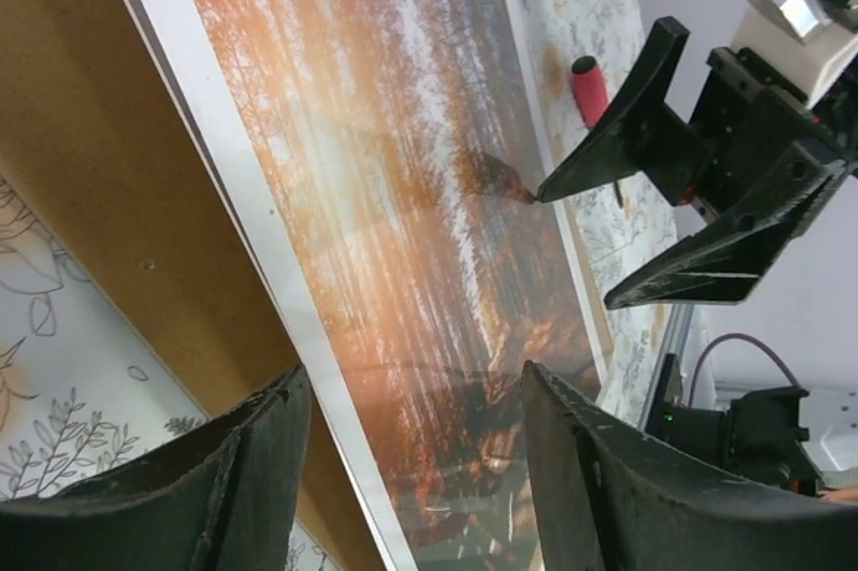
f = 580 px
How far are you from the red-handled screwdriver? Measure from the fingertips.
35.3 cm
